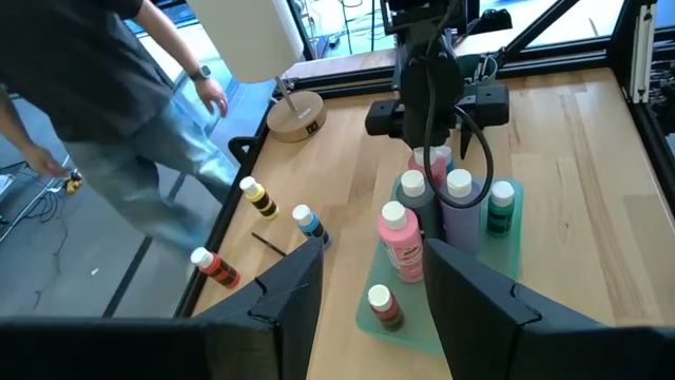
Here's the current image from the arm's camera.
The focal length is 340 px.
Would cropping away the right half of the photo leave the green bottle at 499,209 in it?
no

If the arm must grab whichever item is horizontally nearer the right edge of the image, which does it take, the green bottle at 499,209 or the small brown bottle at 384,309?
the green bottle

